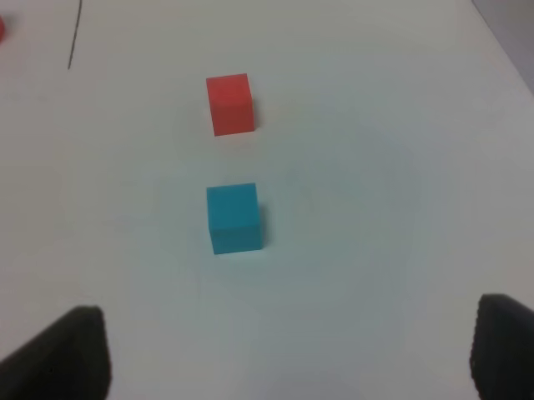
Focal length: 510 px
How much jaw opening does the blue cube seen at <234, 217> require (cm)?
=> 4.1 cm
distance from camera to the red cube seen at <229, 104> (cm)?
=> 48.2 cm
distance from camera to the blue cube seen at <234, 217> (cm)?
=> 39.7 cm
